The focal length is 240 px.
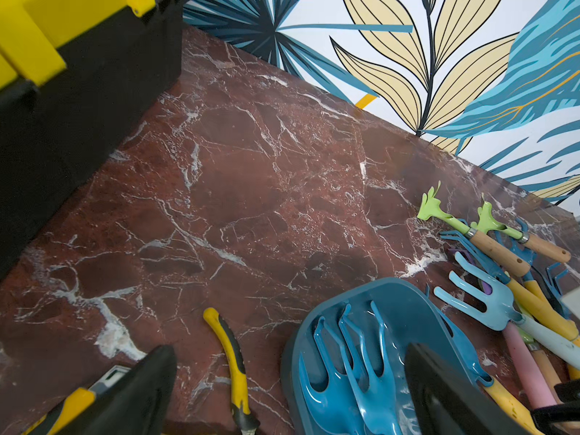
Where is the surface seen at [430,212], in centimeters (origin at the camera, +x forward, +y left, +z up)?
(40.8, -23.5, 0.8)

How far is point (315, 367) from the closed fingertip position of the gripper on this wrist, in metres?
0.167

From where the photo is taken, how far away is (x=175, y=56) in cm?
31.6

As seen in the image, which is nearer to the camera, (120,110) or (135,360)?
(135,360)

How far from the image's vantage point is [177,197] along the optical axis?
0.270 metres

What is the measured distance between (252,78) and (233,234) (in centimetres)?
28.0

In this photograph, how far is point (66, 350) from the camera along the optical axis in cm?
18.4

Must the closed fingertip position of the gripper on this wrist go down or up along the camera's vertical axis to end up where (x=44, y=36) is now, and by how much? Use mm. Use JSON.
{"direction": "up", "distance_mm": 142}

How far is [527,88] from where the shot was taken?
0.433 m

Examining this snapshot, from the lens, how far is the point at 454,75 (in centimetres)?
43.2

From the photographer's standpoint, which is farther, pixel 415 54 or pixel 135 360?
pixel 415 54

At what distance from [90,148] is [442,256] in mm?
469

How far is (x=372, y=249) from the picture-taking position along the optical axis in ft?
1.105

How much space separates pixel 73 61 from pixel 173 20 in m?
0.162

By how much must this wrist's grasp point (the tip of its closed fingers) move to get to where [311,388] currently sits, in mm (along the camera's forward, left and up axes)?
(125, -19, -94)

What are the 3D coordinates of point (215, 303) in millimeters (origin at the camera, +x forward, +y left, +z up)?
(236, 72, -78)

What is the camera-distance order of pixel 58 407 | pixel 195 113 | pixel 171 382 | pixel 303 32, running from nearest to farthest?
pixel 171 382 → pixel 58 407 → pixel 195 113 → pixel 303 32

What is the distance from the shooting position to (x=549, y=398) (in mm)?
296

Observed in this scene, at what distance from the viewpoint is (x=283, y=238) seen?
295 mm

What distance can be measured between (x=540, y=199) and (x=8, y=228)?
3.076 ft

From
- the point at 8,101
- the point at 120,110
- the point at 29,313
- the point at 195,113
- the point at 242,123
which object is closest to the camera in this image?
the point at 8,101

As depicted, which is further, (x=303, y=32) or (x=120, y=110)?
(x=303, y=32)

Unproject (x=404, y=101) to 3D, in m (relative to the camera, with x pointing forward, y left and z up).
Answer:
(0.478, -0.225, 0.213)

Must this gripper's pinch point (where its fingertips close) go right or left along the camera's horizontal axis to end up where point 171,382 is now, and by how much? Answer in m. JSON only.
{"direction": "left", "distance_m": 0.046}

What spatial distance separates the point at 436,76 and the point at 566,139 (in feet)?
1.030

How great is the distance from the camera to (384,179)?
1.371ft

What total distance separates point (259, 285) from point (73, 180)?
19.6cm
